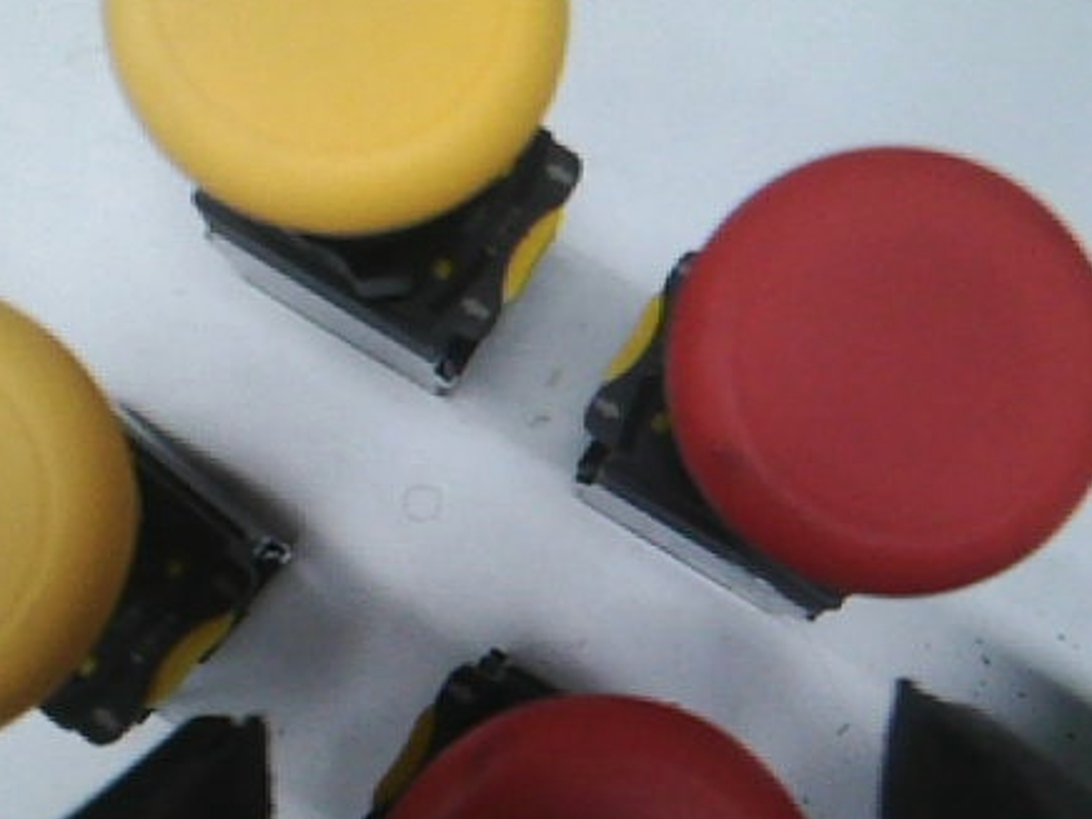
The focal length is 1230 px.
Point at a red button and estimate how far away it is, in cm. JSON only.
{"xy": [897, 374], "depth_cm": 10.2}
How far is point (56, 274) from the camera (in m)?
0.17
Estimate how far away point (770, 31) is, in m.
0.18
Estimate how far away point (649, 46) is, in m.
0.18
